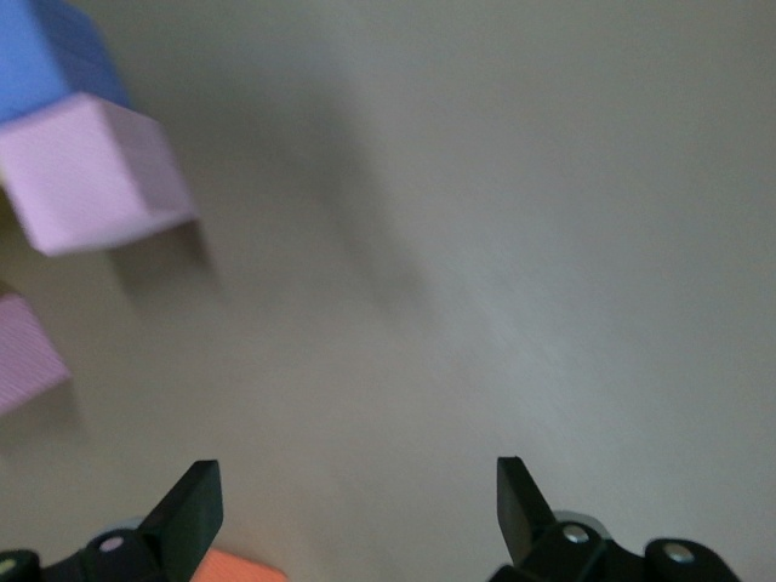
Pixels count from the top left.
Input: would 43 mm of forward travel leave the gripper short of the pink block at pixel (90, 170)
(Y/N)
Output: Y
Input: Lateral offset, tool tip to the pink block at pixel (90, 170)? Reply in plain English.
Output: Measured left/right from the fingertips, the pink block at pixel (90, 170) sits 129 mm to the left.
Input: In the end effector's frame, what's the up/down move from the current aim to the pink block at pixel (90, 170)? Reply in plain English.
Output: On the wrist cam picture, the pink block at pixel (90, 170) is away from where the fingers aim, vertically, by 110 mm up.
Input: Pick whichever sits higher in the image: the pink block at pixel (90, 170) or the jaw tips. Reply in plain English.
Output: The pink block at pixel (90, 170) is higher in the image.
